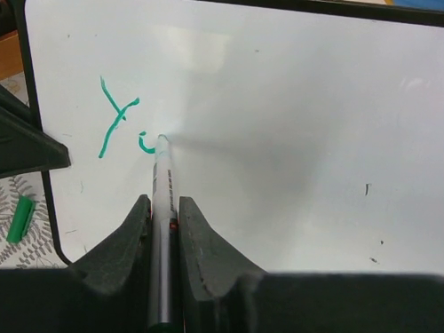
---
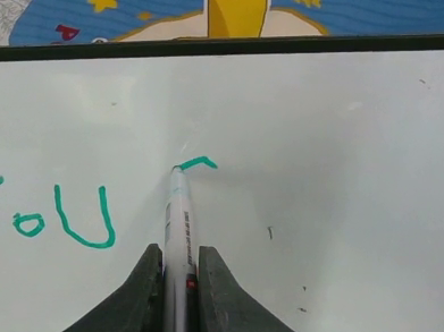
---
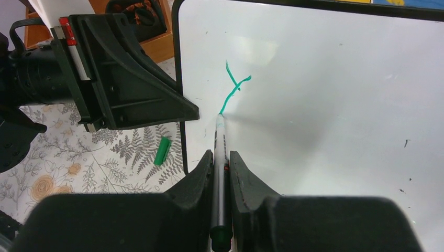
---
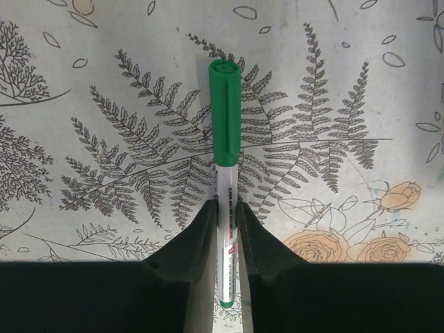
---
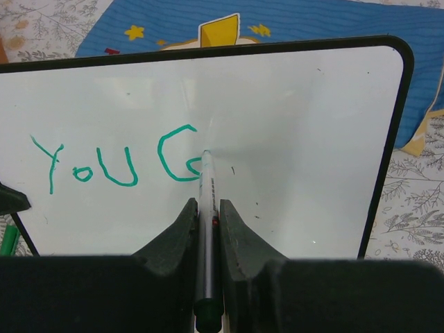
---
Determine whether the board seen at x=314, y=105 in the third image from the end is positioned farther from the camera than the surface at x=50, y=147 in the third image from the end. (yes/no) no
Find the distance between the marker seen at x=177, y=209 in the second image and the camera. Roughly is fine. around 18 centimetres
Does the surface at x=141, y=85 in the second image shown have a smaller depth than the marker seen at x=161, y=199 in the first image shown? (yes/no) no
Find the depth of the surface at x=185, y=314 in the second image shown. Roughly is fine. around 11 centimetres
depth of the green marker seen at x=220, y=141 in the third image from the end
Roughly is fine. around 16 centimetres
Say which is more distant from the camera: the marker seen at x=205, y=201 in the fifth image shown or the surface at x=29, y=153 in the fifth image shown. the surface at x=29, y=153 in the fifth image shown
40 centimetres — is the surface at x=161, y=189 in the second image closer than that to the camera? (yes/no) yes
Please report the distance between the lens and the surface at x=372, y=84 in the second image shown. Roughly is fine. around 19 centimetres
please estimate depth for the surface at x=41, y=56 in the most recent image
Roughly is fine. around 44 centimetres
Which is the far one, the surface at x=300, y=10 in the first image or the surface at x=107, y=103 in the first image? the surface at x=107, y=103 in the first image
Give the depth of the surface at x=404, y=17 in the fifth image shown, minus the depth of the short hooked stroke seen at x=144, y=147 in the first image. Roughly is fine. 18 centimetres
